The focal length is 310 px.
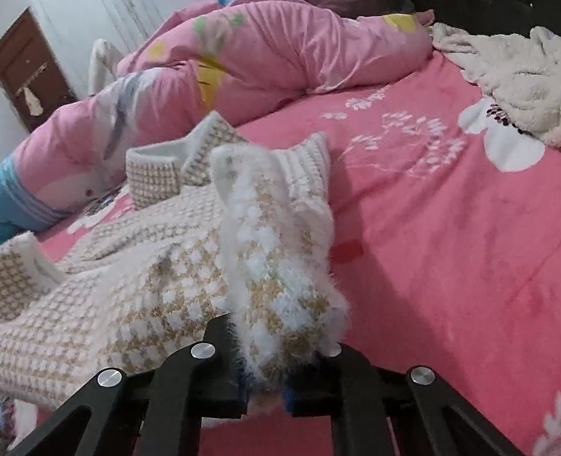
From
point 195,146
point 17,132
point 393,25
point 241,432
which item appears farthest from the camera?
point 17,132

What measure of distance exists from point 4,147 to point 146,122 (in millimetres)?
2622

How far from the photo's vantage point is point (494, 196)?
258 millimetres

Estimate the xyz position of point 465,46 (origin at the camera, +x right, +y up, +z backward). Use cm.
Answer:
(40.2, 37.7, -47.6)

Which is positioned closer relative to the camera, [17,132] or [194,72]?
[194,72]

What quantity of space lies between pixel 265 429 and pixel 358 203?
243mm

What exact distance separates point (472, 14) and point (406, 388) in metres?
0.979

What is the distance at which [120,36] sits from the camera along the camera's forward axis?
178.7 cm

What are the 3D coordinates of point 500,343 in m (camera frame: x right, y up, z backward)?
(0.154, -0.081, -0.160)

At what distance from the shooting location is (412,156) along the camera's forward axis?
355mm

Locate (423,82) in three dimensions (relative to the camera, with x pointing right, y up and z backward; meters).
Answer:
(0.291, 0.286, -0.513)

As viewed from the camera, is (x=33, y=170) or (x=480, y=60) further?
(x=33, y=170)

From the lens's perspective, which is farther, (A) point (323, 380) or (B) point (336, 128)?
(B) point (336, 128)

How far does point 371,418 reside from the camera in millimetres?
56

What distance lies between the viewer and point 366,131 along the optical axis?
1.465 feet

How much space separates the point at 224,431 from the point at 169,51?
0.754 metres

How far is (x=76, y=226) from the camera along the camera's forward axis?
0.671 meters

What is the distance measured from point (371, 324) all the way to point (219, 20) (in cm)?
70.0

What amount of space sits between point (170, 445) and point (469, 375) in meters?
0.193

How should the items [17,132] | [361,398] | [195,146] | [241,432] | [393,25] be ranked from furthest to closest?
[17,132], [393,25], [195,146], [241,432], [361,398]

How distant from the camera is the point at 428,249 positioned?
250 mm

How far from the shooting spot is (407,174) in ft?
1.101

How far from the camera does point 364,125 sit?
1.525 ft
